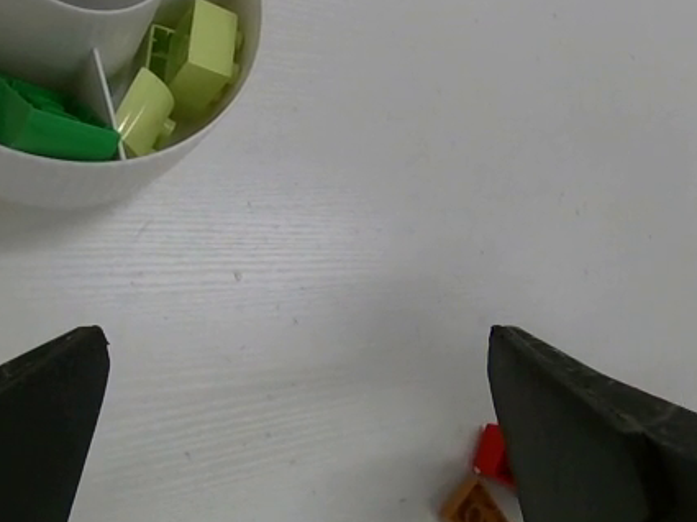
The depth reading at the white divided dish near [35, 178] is 222 millimetres.
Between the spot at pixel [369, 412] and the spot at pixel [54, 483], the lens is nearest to the spot at pixel [54, 483].
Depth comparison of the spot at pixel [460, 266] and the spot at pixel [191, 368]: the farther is the spot at pixel [460, 266].
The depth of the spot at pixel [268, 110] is 364 millimetres.
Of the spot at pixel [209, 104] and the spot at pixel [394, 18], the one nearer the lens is the spot at pixel [209, 104].
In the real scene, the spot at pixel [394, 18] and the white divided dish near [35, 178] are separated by 278 millimetres, point to point.
